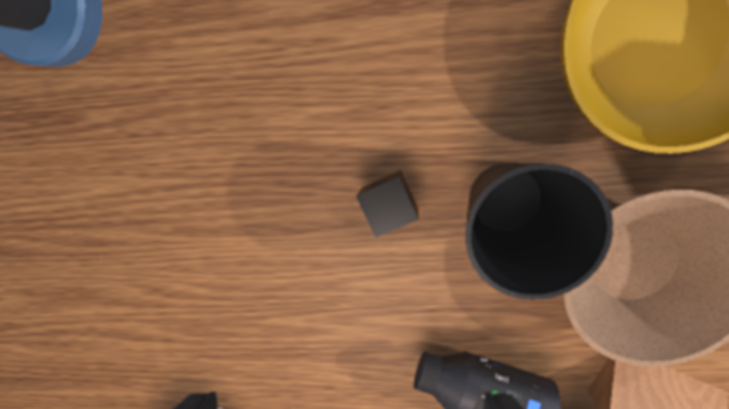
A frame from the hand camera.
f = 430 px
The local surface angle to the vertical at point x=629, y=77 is 90°.
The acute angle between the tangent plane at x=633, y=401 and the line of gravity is 46°.
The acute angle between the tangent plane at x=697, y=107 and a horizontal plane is 37°.
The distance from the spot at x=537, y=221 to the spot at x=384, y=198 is 4.4 inches.
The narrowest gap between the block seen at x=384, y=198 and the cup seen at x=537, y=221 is 1.3 inches.
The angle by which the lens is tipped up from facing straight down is 15°.
